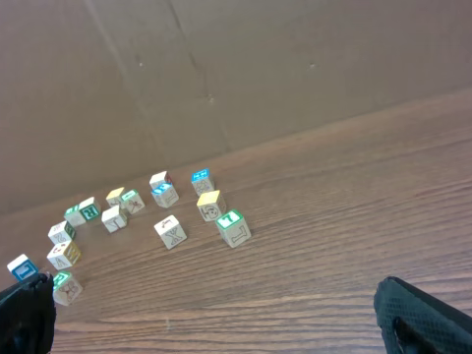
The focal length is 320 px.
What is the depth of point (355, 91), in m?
0.556
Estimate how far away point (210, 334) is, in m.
0.300
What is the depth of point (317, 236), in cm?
35.7
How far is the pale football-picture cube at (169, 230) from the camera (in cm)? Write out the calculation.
Real size: about 3.8 cm
Edge pixels: (163, 220), (178, 243)
Apparent size = sqrt((178 - 163)^2 + (243 - 220)^2) = 27 px
Distance = focal length * real size / apparent size = 320 * 3.8 / 27 = 45.0 cm
